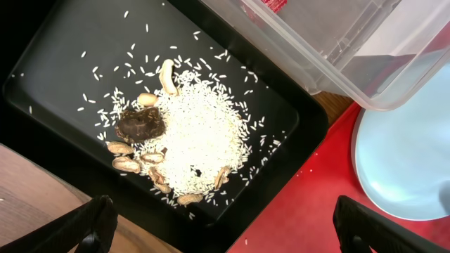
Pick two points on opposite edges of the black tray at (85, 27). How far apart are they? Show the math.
True span: about 26.2 cm
Edges: (37, 33), (284, 183)
Span in the image = sqrt((284 - 37)^2 + (183 - 33)^2) = 289 px
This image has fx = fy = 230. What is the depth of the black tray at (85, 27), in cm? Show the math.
Depth = focal length * true span / span in the image = 230 * 26.2 / 289 = 20.9 cm
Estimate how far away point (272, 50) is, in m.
0.215
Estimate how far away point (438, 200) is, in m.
0.264
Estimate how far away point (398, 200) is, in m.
0.265
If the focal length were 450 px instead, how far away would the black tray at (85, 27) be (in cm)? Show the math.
Depth = focal length * true span / span in the image = 450 * 26.2 / 289 = 40.8 cm
